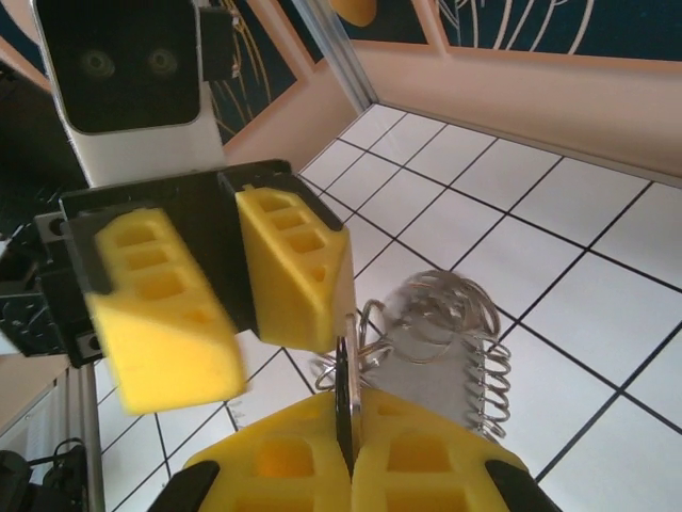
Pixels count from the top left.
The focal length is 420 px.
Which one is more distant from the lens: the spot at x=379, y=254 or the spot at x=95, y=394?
spot at x=95, y=394
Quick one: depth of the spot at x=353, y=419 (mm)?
70
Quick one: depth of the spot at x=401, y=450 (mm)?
70
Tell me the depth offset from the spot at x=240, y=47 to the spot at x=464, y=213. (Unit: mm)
-179
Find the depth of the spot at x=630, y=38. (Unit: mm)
362
